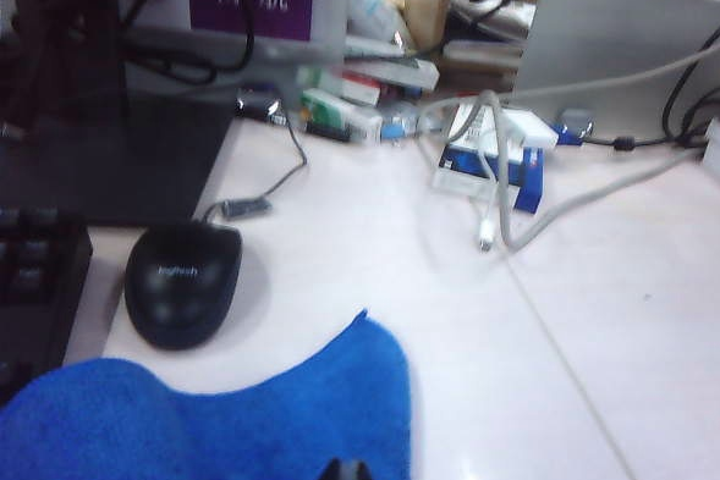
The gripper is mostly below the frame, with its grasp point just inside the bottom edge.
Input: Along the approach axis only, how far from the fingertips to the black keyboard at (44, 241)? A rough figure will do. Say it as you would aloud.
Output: twenty centimetres
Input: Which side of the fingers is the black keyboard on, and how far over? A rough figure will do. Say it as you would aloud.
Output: nineteen centimetres to the left
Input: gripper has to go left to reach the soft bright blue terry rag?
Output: yes
